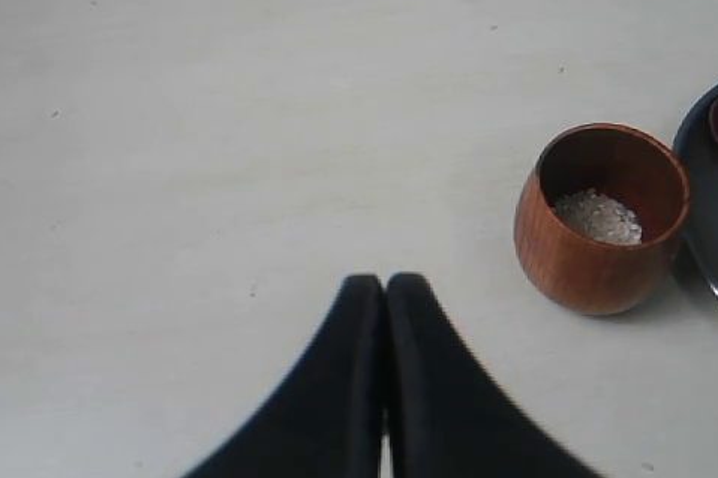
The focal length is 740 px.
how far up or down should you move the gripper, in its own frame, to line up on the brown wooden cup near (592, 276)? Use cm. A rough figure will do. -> down 10
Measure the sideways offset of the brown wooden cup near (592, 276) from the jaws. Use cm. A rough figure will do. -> right 10
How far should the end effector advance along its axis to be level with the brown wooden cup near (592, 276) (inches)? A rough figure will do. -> 7
